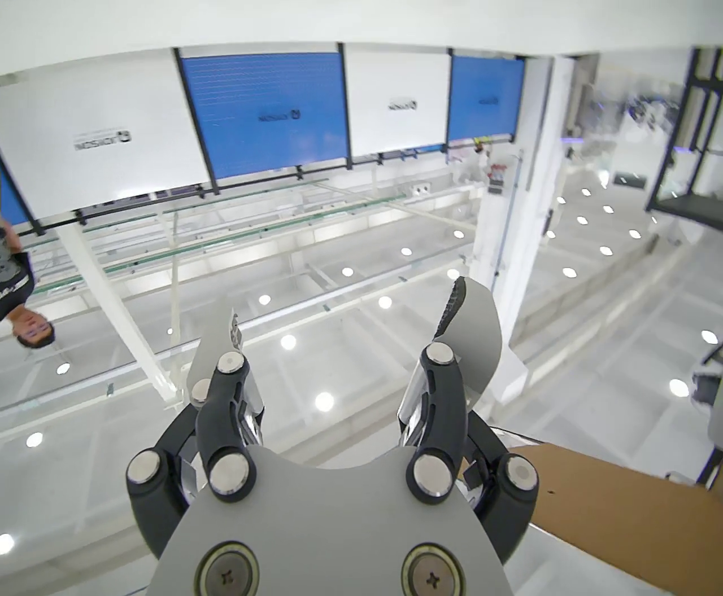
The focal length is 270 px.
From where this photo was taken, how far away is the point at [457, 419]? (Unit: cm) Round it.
roughly 7 cm
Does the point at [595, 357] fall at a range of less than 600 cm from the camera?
yes
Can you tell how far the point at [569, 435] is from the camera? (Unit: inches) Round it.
roughly 115 in
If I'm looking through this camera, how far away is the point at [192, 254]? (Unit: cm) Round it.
roughly 459 cm
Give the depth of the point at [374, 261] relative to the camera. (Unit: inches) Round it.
roughly 204 in
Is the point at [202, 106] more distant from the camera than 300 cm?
no
